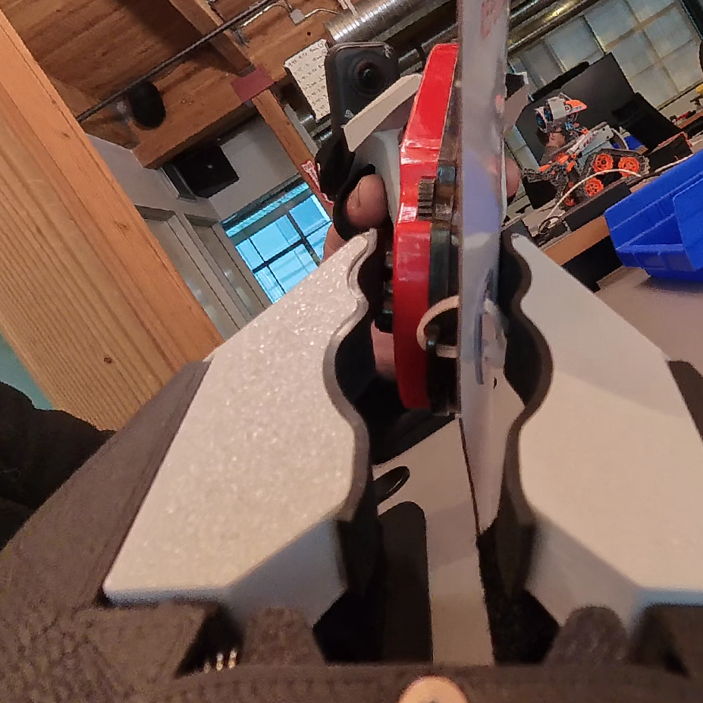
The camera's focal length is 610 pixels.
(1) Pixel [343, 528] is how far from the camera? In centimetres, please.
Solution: about 7.3 centimetres
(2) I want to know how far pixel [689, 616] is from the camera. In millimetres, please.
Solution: about 59 millimetres
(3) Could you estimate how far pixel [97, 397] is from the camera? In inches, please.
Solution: about 33.5 inches
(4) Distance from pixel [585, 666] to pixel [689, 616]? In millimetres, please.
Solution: about 14 millimetres
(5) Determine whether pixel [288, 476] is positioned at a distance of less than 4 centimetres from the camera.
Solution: no
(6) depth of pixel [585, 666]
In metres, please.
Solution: about 0.055 metres
